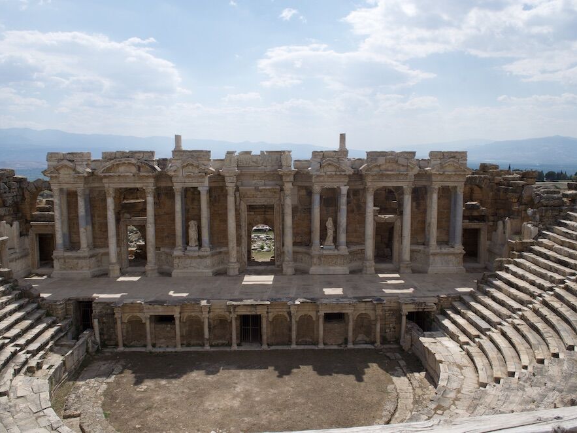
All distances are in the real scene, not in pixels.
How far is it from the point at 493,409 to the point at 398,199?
1331 cm

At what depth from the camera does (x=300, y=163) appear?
21.1 metres

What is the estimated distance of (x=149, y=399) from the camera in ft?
44.5

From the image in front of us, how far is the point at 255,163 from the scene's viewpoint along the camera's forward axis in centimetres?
2089

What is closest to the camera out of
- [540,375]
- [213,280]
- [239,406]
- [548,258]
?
[540,375]

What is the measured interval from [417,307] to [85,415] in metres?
11.4

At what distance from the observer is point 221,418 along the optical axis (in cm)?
1256

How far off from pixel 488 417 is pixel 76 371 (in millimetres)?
14571

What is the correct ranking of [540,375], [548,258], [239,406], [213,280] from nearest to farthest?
[540,375] < [239,406] < [548,258] < [213,280]

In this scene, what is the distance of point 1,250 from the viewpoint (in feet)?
64.3

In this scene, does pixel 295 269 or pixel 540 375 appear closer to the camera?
pixel 540 375

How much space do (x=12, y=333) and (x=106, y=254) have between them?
7592mm

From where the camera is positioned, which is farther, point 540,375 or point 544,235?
point 544,235

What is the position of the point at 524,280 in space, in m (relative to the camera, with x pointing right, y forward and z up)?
(8.04, 15.61, -2.19)

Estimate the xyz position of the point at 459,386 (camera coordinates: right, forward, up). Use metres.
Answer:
(4.50, 12.09, -4.47)

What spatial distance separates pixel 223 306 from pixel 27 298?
711 centimetres

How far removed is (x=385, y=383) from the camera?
14.3 meters

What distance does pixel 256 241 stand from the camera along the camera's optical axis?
41.2 m

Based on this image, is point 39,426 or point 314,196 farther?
point 314,196

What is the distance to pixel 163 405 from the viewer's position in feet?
43.5

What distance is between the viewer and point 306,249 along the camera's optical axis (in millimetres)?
21397

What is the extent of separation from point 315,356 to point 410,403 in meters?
4.12

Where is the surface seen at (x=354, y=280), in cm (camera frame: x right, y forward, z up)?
(284, 1980, -277)
